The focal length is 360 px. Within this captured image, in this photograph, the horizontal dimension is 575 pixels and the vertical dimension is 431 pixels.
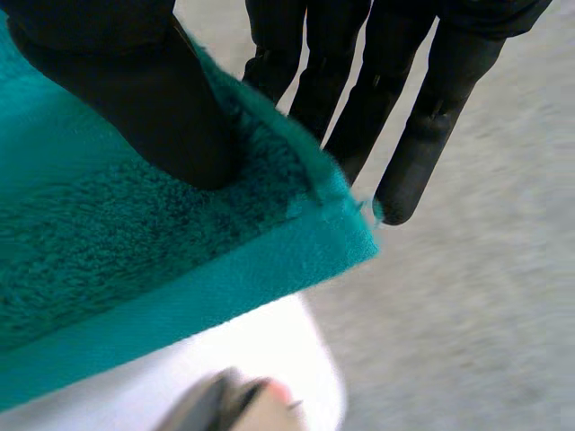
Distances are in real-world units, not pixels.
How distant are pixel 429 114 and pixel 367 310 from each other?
1.692ft

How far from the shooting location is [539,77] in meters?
0.45

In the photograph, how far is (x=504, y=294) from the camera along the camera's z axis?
0.50 m

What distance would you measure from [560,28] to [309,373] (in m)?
0.59

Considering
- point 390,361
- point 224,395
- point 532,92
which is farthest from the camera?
point 390,361

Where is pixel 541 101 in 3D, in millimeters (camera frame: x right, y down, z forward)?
(334, -145, 455)

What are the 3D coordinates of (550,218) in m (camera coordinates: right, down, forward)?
(0.356, 0.008, 0.469)

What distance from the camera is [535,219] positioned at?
47.6 centimetres

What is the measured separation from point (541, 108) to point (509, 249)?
19.2cm

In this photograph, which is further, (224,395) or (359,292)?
(359,292)

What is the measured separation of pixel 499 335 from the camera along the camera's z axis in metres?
0.51

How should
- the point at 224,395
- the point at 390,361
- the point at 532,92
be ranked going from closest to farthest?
the point at 224,395 < the point at 532,92 < the point at 390,361

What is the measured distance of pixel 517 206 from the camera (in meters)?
0.48

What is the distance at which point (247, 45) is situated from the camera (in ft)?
2.02

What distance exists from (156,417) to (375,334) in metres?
0.39

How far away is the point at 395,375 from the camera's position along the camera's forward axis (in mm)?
583

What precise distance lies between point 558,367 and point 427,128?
0.55 metres

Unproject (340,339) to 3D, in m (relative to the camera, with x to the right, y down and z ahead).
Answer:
(0.097, 0.222, 0.614)

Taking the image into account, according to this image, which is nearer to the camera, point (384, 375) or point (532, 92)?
point (532, 92)

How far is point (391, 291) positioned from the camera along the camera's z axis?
1.864ft

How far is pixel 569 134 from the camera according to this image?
44.8cm

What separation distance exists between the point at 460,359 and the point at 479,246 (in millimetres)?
180
